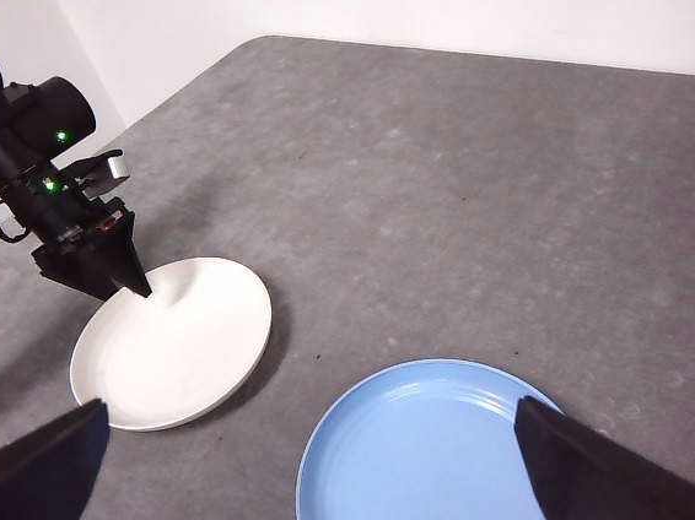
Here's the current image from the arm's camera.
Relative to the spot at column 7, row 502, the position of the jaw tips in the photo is higher.
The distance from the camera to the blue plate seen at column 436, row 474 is 39.8 cm.
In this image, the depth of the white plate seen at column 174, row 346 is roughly 54.2 cm.
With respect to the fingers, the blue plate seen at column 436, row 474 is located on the right.
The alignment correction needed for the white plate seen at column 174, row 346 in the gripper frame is 13.4 cm left and 18.2 cm down.
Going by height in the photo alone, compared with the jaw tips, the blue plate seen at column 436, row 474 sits lower.
